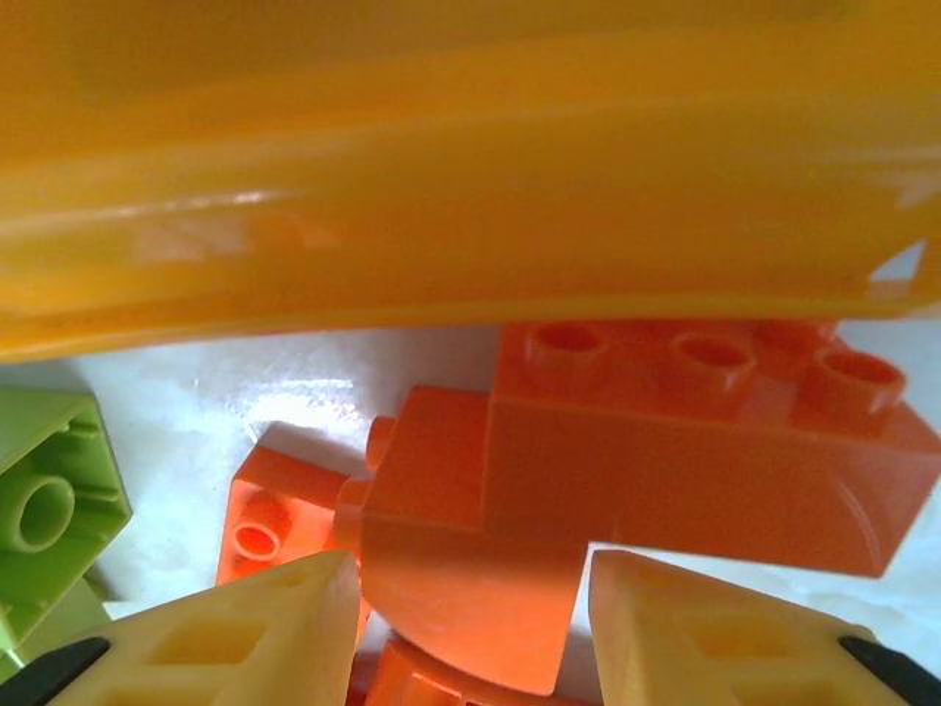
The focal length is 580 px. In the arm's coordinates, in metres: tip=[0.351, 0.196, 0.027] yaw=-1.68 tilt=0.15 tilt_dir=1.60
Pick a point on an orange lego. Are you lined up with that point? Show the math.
Orange lego: pixel (458, 590)
Where the gripper would land: (474, 577)
Offset right in the image ≈ -0.001 m
Offset up in the image ≈ 0.011 m (measured parallel to the ground, though from here the point appears below the landing spot)
Image right, in the arm's axes = (cos(yaw), sin(yaw)) = (cos(-1.68), sin(-1.68)) = (-0.109, -0.994)
Image up, in the arm's axes = (-sin(yaw), cos(yaw)) = (0.994, -0.109)
Move = offset right × image right + offset up × image up = -0.001 × (-0.109, -0.994) + 0.011 × (0.994, -0.109) = (0.011, 0.000) m
Target = tip + move = (0.351, 0.196) + (0.011, 0.000) = (0.362, 0.196) m
Length of the move = √(0.011² + 0.000²) = 0.011 m
Lined up (within 0.02 m)? 0.011 < 0.02, so yes
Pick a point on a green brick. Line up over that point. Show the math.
Green brick: pixel (44, 508)
Where the gripper would land: (474, 577)
Offset right in the image ≈ -0.080 m
Offset up in the image ≈ 0.002 m
Image right, in the arm's axes = (cos(yaw), sin(yaw)) = (cos(-1.68), sin(-1.68)) = (-0.109, -0.994)
Image up, in the arm's axes = (-sin(yaw), cos(yaw)) = (0.994, -0.109)
Move = offset right × image right + offset up × image up = -0.080 × (-0.109, -0.994) + 0.002 × (0.994, -0.109) = (0.011, 0.079) m
Target = tip + move = (0.351, 0.196) + (0.011, 0.079) = (0.362, 0.275) m
Length of the move = √(0.011² + 0.079²) = 0.080 m
Already lined up (within 0.02 m)? 0.080 ≥ 0.02, so no
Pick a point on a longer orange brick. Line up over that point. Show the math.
Longer orange brick: pixel (706, 443)
Where the gripper would land: (474, 577)
Offset right in the image ≈ 0.027 m
Offset up in the image ≈ 0.037 m
Image right, in the arm's axes = (cos(yaw), sin(yaw)) = (cos(-1.68), sin(-1.68)) = (-0.109, -0.994)
Image up, in the arm's axes = (-sin(yaw), cos(yaw)) = (0.994, -0.109)
Move = offset right × image right + offset up × image up = 0.027 × (-0.109, -0.994) + 0.037 × (0.994, -0.109) = (0.034, -0.031) m
Target = tip + move = (0.351, 0.196) + (0.034, -0.031) = (0.385, 0.165) m
Length of the move = √(0.034² + (-0.031)²) = 0.046 m
Already lined up (within 0.02 m)? 0.046 ≥ 0.02, so no
